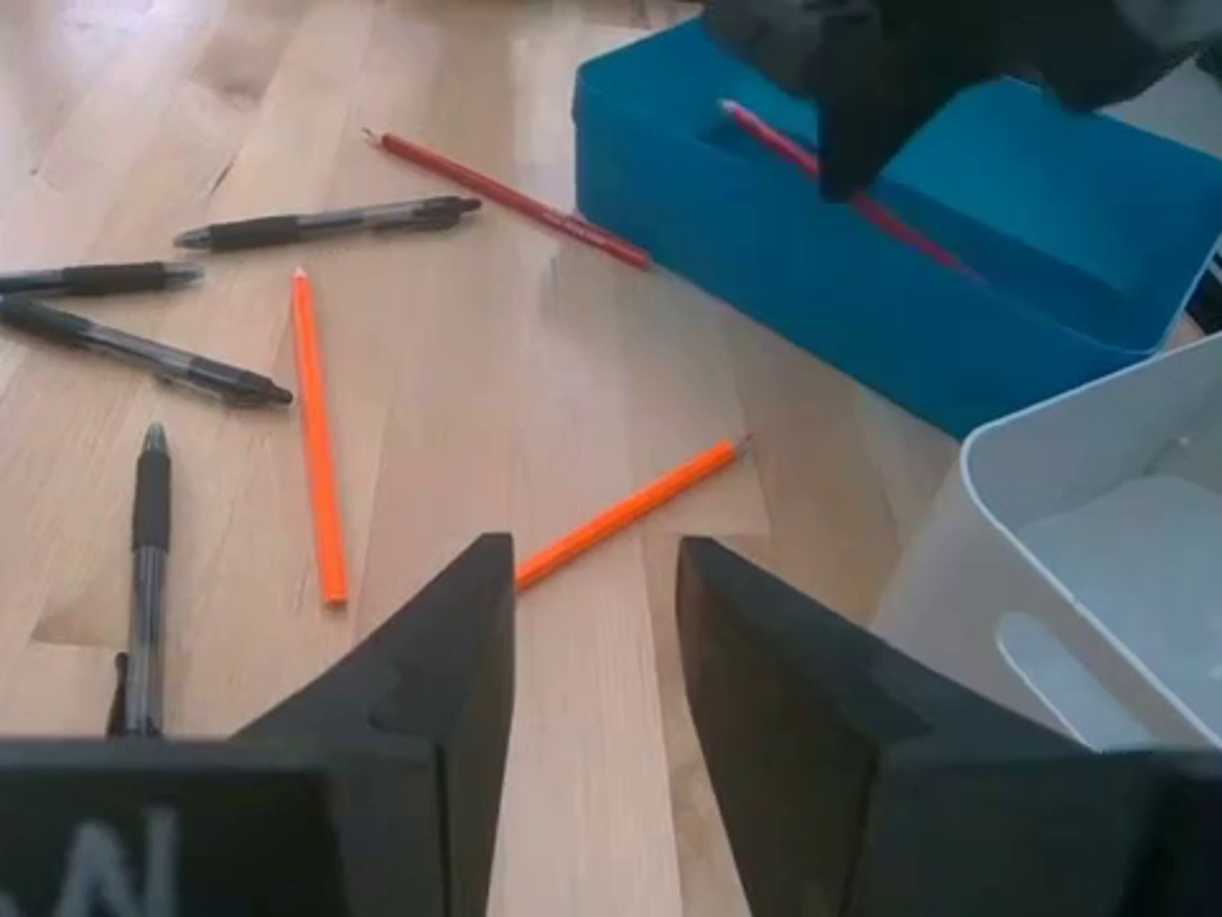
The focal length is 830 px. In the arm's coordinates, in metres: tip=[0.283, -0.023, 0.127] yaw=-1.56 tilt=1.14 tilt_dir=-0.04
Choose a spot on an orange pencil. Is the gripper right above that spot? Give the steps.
Orange pencil: pixel (311, 380)
Where the gripper would land: (497, 914)
Gap right in the image ≈ -0.075 m
Gap up in the image ≈ 0.182 m
Image right, in the arm's axes = (cos(yaw), sin(yaw)) = (cos(-1.56), sin(-1.56)) = (0.011, -1.000)
Image up, in the arm's axes = (-sin(yaw), cos(yaw)) = (1.000, 0.011)
Move = gap right · image right + gap up · image up = -0.075 · (0.011, -1.000) + 0.182 · (1.000, 0.011) = (0.181, 0.077) m
Target = tip + move = (0.283, -0.023) + (0.181, 0.077) = (0.464, 0.054) m
Length of the move = √(0.181² + 0.077²) = 0.197 m
Lined up (within 0.02 m)? 0.197 ≥ 0.02, so no
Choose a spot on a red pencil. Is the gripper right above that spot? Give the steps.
Red pencil: pixel (390, 141)
Where the gripper would land: (497, 914)
Gap right in the image ≈ -0.063 m
Gap up in the image ≈ 0.363 m
Image right, in the arm's axes = (cos(yaw), sin(yaw)) = (cos(-1.56), sin(-1.56)) = (0.011, -1.000)
Image up, in the arm's axes = (-sin(yaw), cos(yaw)) = (1.000, 0.011)
Move = gap right · image right + gap up · image up = -0.063 · (0.011, -1.000) + 0.363 · (1.000, 0.011) = (0.362, 0.067) m
Target = tip + move = (0.283, -0.023) + (0.362, 0.067) = (0.645, 0.044) m
Length of the move = √(0.362² + 0.067²) = 0.368 m
Lined up (within 0.02 m)? 0.368 ≥ 0.02, so no
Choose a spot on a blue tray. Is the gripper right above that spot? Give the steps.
Blue tray: pixel (1075, 205)
Where the gripper would land: (497, 914)
Gap right in the image ≈ 0.282 m
Gap up in the image ≈ 0.313 m
Image right, in the arm's axes = (cos(yaw), sin(yaw)) = (cos(-1.56), sin(-1.56)) = (0.011, -1.000)
Image up, in the arm's axes = (-sin(yaw), cos(yaw)) = (1.000, 0.011)
Move = gap right · image right + gap up · image up = 0.282 · (0.011, -1.000) + 0.313 · (1.000, 0.011) = (0.316, -0.279) m
Target = tip + move = (0.283, -0.023) + (0.316, -0.279) = (0.599, -0.302) m
Length of the move = √(0.316² + (-0.279)²) = 0.422 m
Lined up (within 0.02 m)? 0.422 ≥ 0.02, so no
